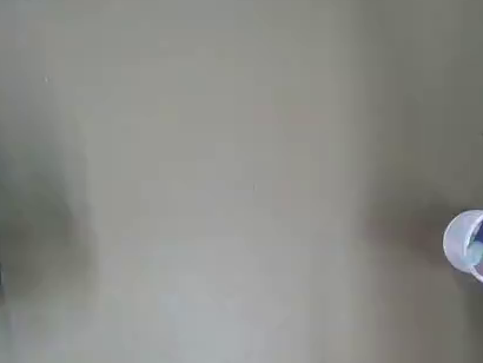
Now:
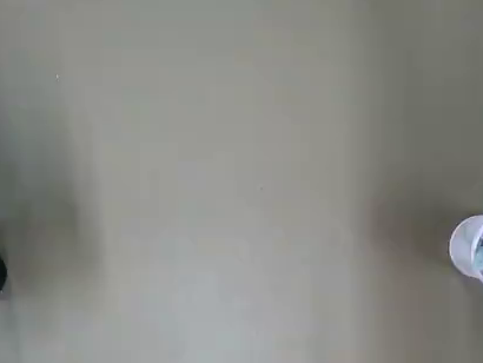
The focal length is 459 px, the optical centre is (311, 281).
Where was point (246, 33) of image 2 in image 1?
[235, 33]
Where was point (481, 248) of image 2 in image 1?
[474, 243]
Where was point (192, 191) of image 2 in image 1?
[184, 192]
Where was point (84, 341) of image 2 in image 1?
[79, 344]
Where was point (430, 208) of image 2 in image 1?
[423, 205]
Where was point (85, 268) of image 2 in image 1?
[79, 271]
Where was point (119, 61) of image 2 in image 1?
[109, 64]
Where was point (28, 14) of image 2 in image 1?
[18, 19]
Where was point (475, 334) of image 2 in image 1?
[471, 330]
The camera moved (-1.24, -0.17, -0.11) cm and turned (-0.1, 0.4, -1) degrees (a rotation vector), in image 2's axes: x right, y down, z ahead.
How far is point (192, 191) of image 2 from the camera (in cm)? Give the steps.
In image 1: (184, 192)
Lens distortion: small
Without the rotation = (184, 192) rotated by (0.1, -0.4, 1) degrees = (182, 189)
Disparity in x = 182 - 192 = -10 px
Pixels from centre = 182 - 311 = -129 px
Depth = (focal length · move right - pixels from centre · move ahead) / disparity = (459 · (-1.24) - (-129) · (-0.11)) / (-10) = (-569.16 - 14.19) / (-10) = -583.35 / (-10) = 58.3 cm
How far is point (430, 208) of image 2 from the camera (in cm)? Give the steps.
In image 1: (423, 205)
Lens distortion: small
Without the rotation = (423, 205) rotated by (0.1, -0.4, 1) degrees = (421, 206)
Disparity in x = 421 - 430 = -9 px, too small to triangulate
Depth by eye ≈ 59.4 cm
